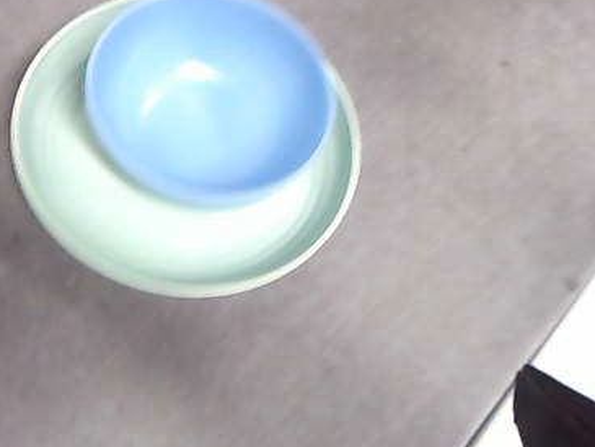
- What distance is the green plate @ (119, 230) from the camera at?
- Approx. 0.407 meters
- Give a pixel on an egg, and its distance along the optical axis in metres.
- I can't spot any egg.
